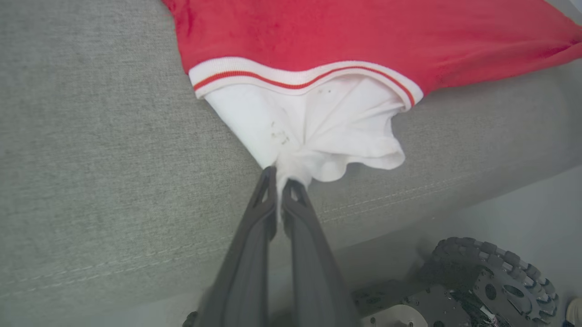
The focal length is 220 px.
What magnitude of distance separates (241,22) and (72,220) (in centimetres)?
15.7

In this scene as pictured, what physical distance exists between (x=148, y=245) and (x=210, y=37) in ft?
0.443

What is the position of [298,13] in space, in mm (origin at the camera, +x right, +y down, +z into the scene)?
(5, -100, 155)

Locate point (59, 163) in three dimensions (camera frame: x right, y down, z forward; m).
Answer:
(-0.134, 0.004, 0.121)

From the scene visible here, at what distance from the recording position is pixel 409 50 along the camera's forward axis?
16.5cm

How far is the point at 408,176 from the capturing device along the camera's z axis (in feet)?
0.617

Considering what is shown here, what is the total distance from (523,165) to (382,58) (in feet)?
0.685

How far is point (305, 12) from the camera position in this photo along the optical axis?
0.511ft

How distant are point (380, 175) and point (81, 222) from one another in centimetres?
20.5

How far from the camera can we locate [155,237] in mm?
136

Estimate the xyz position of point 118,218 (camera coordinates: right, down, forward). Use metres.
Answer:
(-0.104, 0.038, 0.130)

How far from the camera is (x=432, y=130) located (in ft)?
0.635

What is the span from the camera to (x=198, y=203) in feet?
0.468

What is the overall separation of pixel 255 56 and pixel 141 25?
0.284 ft

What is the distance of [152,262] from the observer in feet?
0.450

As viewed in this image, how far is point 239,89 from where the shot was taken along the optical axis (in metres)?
0.136

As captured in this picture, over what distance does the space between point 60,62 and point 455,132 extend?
0.307m

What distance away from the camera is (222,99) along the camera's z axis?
13.6 cm
